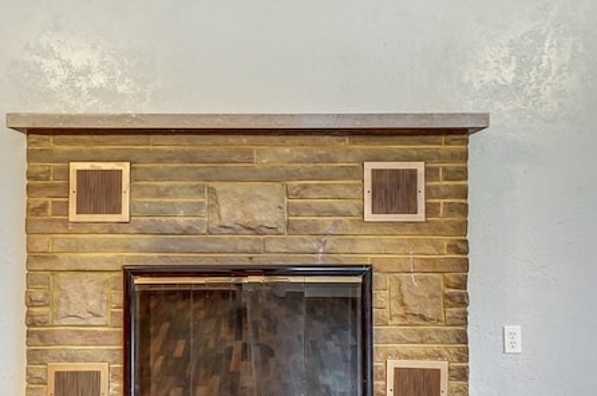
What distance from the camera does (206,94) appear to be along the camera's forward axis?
8.08ft

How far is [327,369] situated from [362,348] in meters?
0.18

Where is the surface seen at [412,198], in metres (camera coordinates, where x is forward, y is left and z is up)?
(2.31, -0.51, -0.01)

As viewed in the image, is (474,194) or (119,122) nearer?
(119,122)

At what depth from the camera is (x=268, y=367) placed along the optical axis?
222 centimetres

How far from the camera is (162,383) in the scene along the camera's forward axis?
218 centimetres

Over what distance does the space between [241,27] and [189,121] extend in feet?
2.07

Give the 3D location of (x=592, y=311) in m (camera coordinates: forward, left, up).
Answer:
(2.53, -1.41, -0.55)

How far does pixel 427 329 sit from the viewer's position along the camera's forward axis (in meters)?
2.29

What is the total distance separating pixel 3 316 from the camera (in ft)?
7.57

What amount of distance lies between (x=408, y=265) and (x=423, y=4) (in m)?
1.28

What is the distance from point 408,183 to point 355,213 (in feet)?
0.89

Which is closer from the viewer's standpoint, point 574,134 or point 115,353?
point 115,353

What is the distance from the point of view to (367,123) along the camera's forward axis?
2.21m

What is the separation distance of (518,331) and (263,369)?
49.7 inches

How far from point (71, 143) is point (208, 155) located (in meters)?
0.61

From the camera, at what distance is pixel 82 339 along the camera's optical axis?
2.17 metres

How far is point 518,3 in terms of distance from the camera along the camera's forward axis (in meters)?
2.60

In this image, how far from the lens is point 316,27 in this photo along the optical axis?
2525 millimetres

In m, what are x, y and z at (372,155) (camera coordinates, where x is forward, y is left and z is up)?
(2.32, -0.33, 0.19)
